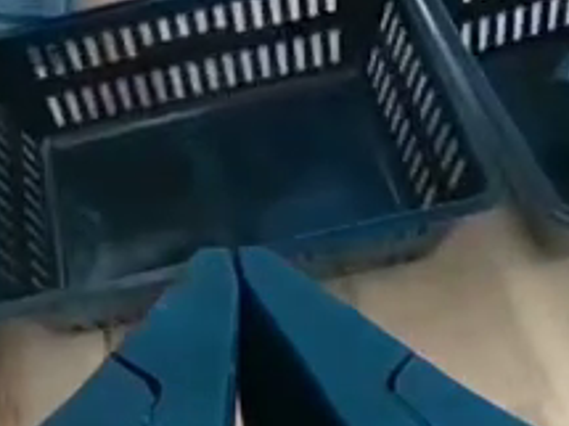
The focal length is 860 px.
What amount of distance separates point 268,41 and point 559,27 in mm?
109

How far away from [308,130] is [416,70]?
5.4 cm

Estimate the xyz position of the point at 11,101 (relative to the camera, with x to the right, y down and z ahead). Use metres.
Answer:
(-0.099, -0.040, 0.301)

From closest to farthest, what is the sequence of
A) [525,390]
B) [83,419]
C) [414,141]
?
[83,419]
[525,390]
[414,141]

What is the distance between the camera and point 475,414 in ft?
0.225

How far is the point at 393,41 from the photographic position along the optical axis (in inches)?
11.79

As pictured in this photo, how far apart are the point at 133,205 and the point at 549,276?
0.142 m

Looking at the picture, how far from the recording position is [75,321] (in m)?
0.266

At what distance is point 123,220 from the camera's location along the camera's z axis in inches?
12.14

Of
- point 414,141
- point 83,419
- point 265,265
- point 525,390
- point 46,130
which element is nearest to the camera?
point 83,419

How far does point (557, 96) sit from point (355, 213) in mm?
76

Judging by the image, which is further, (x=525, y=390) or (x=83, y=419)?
(x=525, y=390)

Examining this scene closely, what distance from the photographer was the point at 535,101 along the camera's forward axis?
1.064 feet

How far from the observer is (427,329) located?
28.5cm

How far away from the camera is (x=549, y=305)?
0.942 ft

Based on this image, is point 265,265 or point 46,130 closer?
point 265,265

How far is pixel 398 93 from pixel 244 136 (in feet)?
0.194

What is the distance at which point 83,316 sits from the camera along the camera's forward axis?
25.9 centimetres

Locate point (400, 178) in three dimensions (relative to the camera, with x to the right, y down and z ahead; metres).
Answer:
(0.039, -0.012, 0.308)

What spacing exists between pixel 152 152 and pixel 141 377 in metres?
0.258

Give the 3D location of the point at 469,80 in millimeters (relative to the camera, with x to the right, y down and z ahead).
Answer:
(55, -41, 269)

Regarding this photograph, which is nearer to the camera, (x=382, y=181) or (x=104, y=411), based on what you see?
(x=104, y=411)

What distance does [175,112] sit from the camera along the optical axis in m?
0.329
